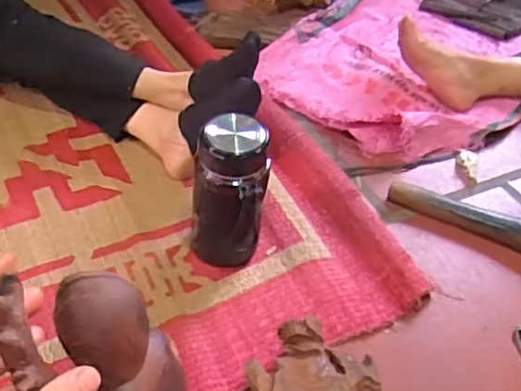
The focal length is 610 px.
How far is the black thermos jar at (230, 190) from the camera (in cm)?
81.6
